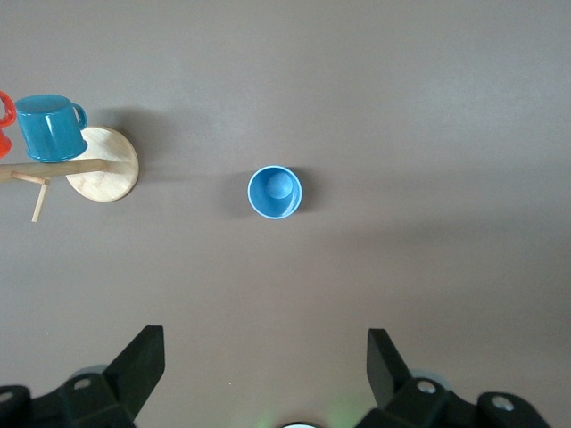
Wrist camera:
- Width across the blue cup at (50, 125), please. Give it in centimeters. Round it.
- 9 cm
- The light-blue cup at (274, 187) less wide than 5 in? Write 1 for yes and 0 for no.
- 1
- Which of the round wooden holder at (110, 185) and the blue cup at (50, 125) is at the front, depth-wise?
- the blue cup
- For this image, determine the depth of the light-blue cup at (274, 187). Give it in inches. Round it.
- 24 in
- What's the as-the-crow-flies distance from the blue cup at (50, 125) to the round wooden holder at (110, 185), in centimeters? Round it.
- 17 cm
